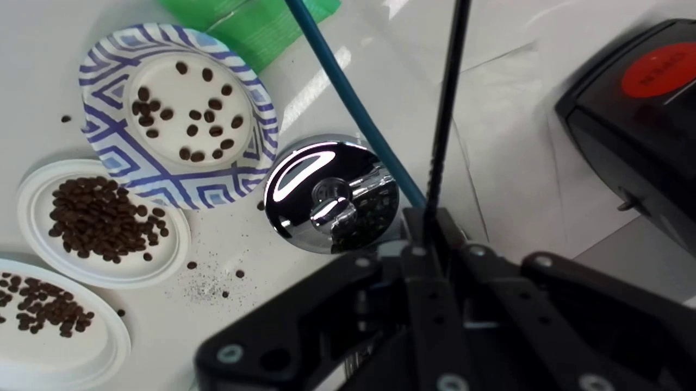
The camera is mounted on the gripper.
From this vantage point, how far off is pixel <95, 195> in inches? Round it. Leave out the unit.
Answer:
14
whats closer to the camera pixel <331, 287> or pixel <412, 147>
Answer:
pixel <331, 287>
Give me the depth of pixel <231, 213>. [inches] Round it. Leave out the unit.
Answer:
15
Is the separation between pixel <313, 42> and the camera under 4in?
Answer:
No
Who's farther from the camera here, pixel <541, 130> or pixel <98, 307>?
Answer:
pixel <98, 307>
